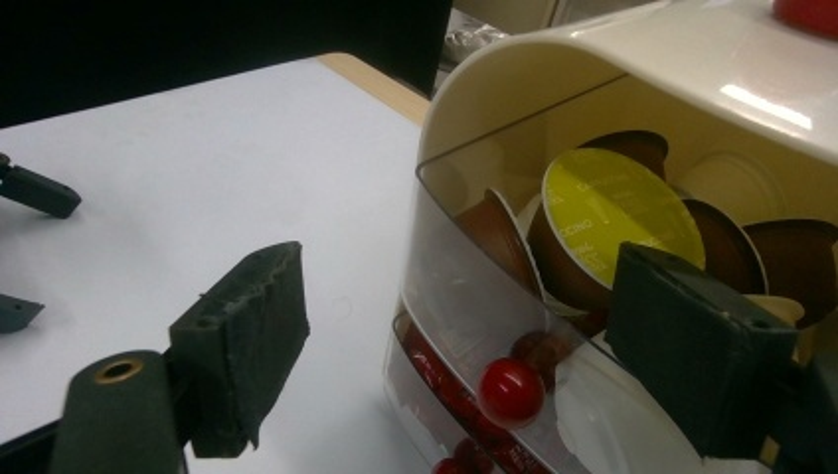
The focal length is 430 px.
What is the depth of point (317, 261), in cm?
30.5
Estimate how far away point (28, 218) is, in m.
0.296
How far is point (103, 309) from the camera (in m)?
0.257
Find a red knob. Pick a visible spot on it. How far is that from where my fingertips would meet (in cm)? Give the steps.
Where the fingertips would meet: at (452, 261), depth ≈ 11.2 cm
Red knob: at (512, 388), depth ≈ 12.0 cm
Ahead = object depth - fingertip depth = 12.0 - 11.2 = 0.8 cm
Right of the fingertips ≈ 1.8 cm
Down from the fingertips ≈ 3.6 cm
Distance = √(ahead² + right² + down²) = √(0.8² + 1.8² + 3.6²) = 4.1 cm
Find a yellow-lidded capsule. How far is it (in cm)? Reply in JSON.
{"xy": [615, 210], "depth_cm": 11.2}
